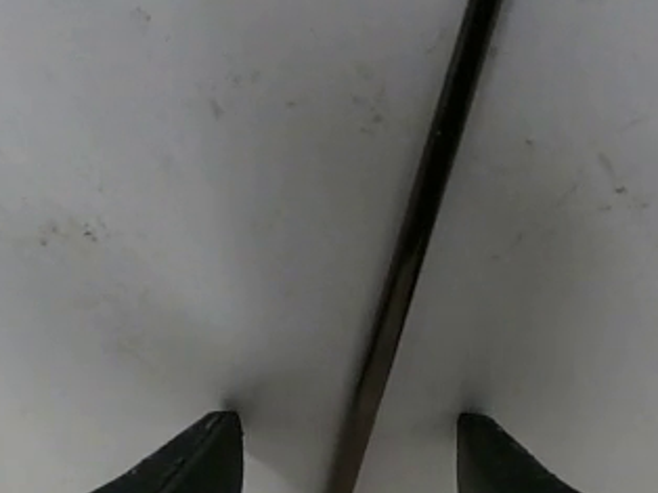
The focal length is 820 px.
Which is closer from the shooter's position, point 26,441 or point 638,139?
point 638,139

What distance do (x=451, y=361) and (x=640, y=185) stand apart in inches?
1.66

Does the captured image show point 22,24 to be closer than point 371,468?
Yes

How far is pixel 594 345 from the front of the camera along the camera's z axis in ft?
0.422

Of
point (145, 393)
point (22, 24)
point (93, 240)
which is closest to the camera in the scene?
point (22, 24)

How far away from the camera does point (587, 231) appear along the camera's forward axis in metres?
0.115

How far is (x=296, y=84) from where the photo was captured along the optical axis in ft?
0.345

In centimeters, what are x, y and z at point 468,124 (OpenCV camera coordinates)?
(1.8, -1.5, 10.6)

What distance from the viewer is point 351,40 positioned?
10.1 cm

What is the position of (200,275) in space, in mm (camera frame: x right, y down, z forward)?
(-19, 5, 126)

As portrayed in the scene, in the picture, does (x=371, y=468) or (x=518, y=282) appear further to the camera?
(x=371, y=468)

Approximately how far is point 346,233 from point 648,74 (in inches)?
1.77

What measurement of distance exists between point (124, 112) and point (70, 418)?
0.067 metres

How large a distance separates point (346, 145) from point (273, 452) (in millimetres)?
68

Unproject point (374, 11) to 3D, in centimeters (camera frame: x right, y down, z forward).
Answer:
(0.5, -2.7, 9.8)

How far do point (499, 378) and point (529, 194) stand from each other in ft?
0.122

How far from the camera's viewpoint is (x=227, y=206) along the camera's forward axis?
0.118 metres

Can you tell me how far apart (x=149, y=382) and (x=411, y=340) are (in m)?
0.046

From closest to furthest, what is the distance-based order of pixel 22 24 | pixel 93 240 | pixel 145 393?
1. pixel 22 24
2. pixel 93 240
3. pixel 145 393

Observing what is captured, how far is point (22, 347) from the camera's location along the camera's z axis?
13.9cm

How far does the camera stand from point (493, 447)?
11.8 cm

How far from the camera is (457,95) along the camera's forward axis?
0.341 ft

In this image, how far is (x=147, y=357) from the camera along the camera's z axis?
0.138 meters
